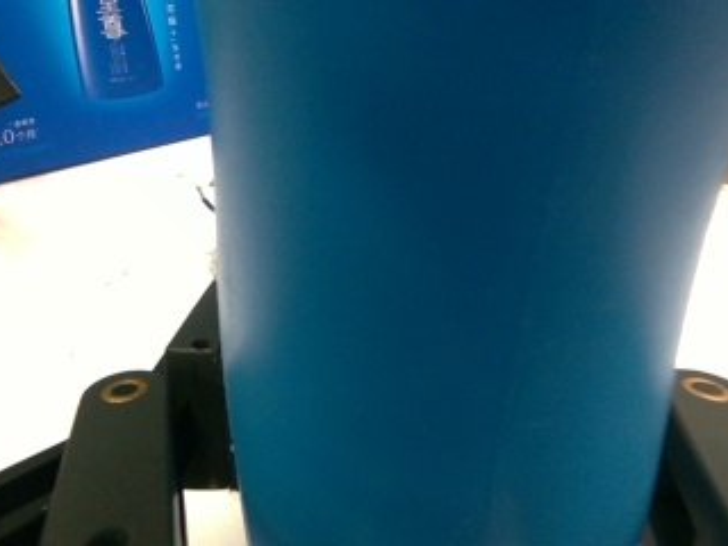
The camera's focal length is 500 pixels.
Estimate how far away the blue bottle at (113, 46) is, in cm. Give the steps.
Real size: about 5.8 cm
Edge pixels: (79, 52), (153, 40)
Size in the image = sqrt((153 - 79)^2 + (52 - 40)^2) = 75 px
Distance = focal length * real size / size in the image = 500 * 5.8 / 75 = 38.7 cm
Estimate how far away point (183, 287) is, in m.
0.23
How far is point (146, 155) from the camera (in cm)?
41.5
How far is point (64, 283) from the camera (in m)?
0.24
